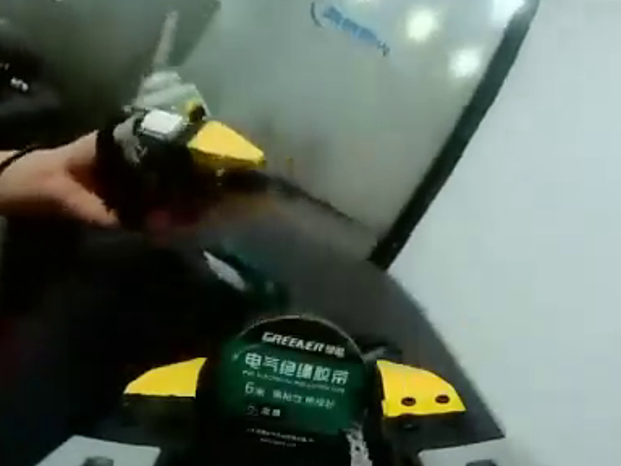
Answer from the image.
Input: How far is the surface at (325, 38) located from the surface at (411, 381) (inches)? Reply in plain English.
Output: As the crow flies, the surface at (325, 38) to the surface at (411, 381) is 34.3 inches.
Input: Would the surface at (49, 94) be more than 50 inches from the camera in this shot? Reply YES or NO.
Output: NO
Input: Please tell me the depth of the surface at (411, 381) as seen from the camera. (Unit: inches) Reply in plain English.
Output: The surface at (411, 381) sits 3.7 inches from the camera.
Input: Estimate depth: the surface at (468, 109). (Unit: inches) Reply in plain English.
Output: The surface at (468, 109) sits 36.0 inches from the camera.
